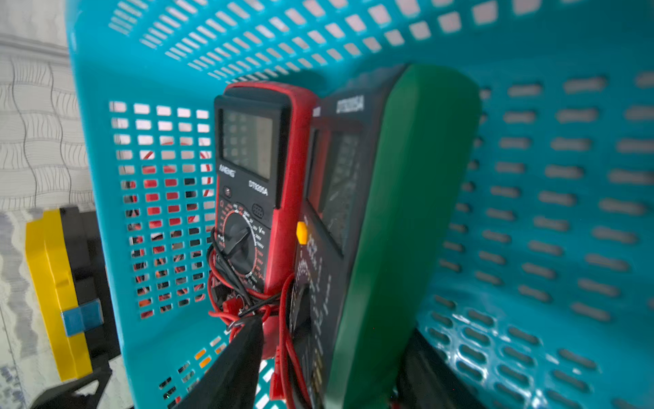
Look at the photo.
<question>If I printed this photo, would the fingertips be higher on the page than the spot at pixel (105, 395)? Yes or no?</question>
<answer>Yes.</answer>
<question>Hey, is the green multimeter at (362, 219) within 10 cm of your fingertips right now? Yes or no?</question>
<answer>Yes</answer>
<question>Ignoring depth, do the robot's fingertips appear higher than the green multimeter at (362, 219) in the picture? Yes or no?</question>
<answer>No.</answer>
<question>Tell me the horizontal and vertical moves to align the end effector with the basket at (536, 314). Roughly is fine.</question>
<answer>Pointing the fingers straight at the basket at (536, 314) calls for a shift of 9 cm right and 1 cm up.</answer>
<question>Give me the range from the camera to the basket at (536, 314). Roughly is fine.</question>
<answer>From the viewpoint of this photo, the basket at (536, 314) is 9 cm away.</answer>
